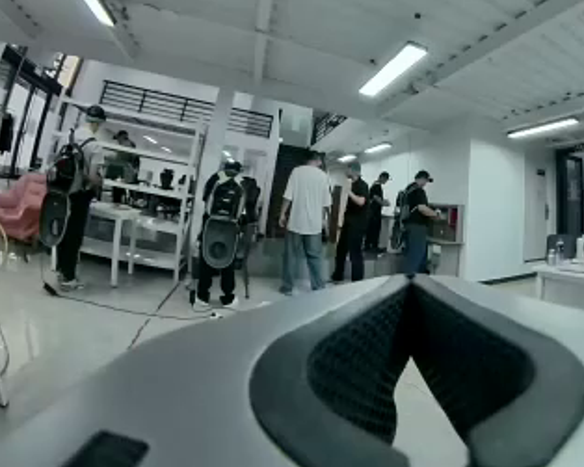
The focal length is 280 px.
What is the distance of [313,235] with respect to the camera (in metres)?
3.531

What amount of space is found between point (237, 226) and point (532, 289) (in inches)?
166.18

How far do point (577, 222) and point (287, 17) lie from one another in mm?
6570

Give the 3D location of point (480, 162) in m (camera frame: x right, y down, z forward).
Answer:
(2.893, -0.985, 3.599)

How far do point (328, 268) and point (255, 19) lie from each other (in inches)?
140.48

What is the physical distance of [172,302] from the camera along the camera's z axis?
3.062 m

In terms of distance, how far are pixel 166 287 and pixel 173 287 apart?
0.082 m

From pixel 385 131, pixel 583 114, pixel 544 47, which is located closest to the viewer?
pixel 544 47

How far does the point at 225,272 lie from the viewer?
121.44 inches

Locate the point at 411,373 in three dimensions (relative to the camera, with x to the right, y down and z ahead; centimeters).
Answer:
(80.0, 109.9, 201.0)

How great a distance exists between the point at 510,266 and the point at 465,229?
51.11 inches

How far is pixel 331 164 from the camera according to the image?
281.02 inches

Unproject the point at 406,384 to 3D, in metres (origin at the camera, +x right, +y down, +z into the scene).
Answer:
(0.705, 1.108, 1.888)

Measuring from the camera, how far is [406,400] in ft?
5.646

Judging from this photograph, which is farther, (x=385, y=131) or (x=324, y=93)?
(x=385, y=131)

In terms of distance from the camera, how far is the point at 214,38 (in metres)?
3.056

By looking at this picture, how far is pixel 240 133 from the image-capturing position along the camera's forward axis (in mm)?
8625

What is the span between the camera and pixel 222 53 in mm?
3444

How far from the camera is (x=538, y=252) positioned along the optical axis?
4042 millimetres

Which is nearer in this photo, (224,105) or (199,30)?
(199,30)

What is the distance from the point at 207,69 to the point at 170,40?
72.7 centimetres

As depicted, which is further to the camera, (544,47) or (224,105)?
(224,105)

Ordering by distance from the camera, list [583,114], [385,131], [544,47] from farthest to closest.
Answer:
[385,131], [583,114], [544,47]
